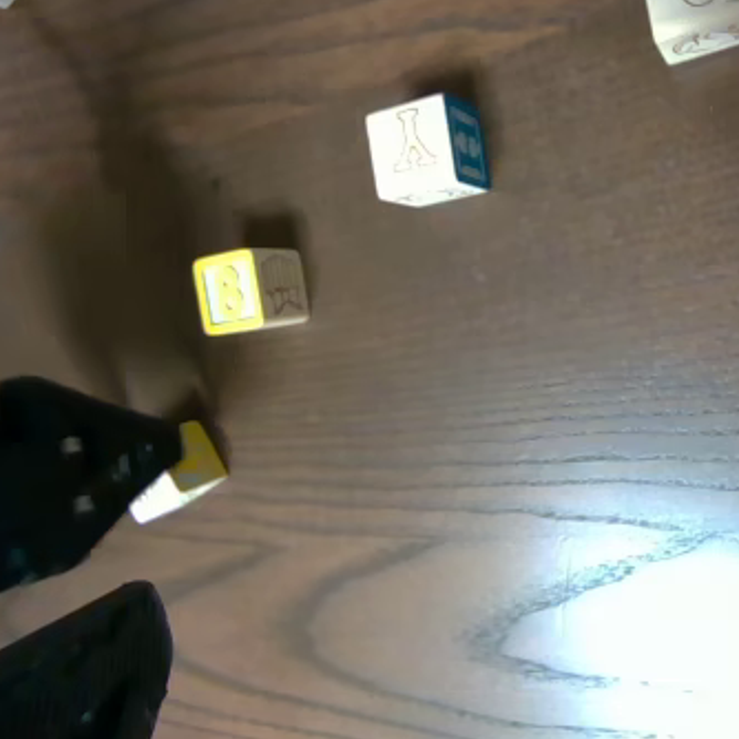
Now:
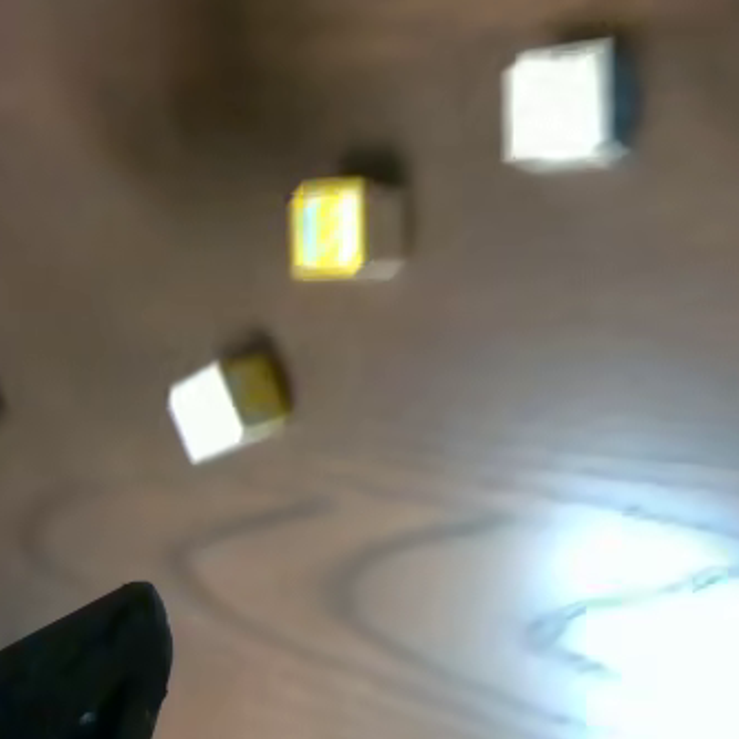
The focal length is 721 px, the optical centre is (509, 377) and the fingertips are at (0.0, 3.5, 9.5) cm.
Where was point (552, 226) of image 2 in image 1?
[435, 255]
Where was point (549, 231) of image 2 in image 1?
[434, 260]
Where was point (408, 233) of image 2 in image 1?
[309, 280]
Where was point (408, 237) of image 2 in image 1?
[310, 284]
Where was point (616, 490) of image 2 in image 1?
[532, 495]
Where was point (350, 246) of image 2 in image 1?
[251, 297]
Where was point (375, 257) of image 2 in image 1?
[276, 308]
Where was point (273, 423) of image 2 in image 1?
[212, 484]
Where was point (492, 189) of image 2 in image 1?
[377, 228]
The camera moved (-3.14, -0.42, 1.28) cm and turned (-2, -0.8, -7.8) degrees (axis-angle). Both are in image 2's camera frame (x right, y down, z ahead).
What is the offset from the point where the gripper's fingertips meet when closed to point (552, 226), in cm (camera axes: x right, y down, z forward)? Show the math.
Same point in image 1: (435, 255)
Lens distortion: small
With the camera's turn undone = (435, 255) rotated by (2, 0.8, 7.8) degrees = (464, 221)
Disparity in x = 464 - 552 = -88 px
Pixels from centre = 464 - 509 = -45 px
Depth = (focal length * move right - pixels from centre * move ahead) / disparity = (721 * (-3.14) - (-45) * 1.28) / (-88) = (-2263.94 - (-57.6)) / (-88) = -2206.34 / (-88) = 25.1 cm
Right of the camera = (x - centre x) * depth / focal length = (552 - 509) * 25.1 / 721 = 1.5 cm
Down from the camera = (y - centre y) * depth / focal length = (226 - 377) * 25.1 / 721 = -5.3 cm
Offset = (right, down, depth) - fingertips = (1.5, -5.3, 25.1) - (0.0, 3.5, 9.5) = (1.5, -8.8, 15.6) cm
Between the fingers? no
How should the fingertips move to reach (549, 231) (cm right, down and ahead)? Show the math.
Same point in image 1: (434, 260)
Lens distortion: small
With the camera's turn undone = (434, 260) rotated by (2, 0.8, 7.8) degrees = (462, 226)
Disparity in x = 462 - 549 = -87 px
Pixels from centre = 462 - 509 = -47 px
Depth = (focal length * move right - pixels from centre * move ahead) / disparity = (721 * (-3.14) - (-47) * 1.28) / (-87) = (-2263.94 - (-60.16)) / (-87) = -2203.78 / (-87) = 25.3 cm
Right of the camera = (x - centre x) * depth / focal length = (549 - 509) * 25.3 / 721 = 1.4 cm
Down from the camera = (y - centre y) * depth / focal length = (231 - 377) * 25.3 / 721 = -5.1 cm
Offset = (right, down, depth) - fingertips = (1.4, -5.1, 25.3) - (0.0, 3.5, 9.5) = (1.4, -8.6, 15.8) cm
Between the fingers? no
